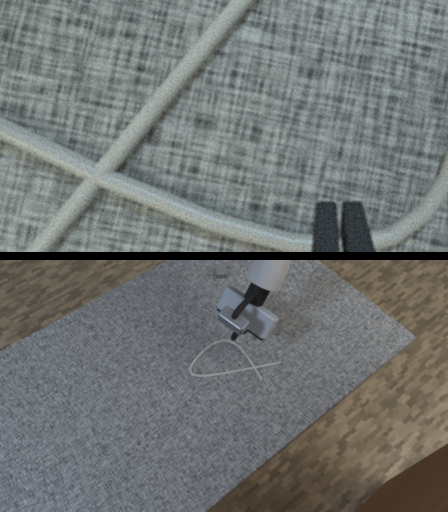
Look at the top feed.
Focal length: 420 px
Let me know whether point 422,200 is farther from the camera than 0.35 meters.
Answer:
no
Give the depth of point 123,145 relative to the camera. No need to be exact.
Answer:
0.15 meters
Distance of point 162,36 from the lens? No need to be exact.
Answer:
0.15 meters
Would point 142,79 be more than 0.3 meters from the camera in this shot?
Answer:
no
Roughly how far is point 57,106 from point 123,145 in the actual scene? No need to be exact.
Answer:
0.03 meters
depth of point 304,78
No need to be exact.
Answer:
0.15 meters
